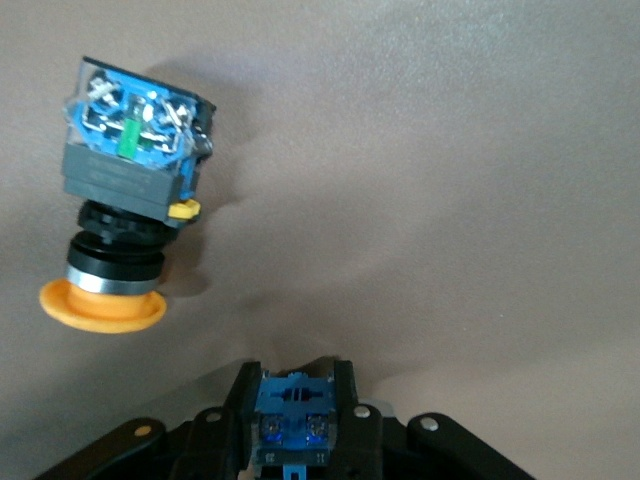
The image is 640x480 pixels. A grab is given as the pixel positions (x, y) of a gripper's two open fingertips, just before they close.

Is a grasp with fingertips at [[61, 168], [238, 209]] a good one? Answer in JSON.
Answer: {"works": true}

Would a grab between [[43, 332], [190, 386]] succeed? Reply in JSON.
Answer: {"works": false, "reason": "misses"}

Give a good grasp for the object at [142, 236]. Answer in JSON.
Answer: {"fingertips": [[31, 161], [261, 234]]}

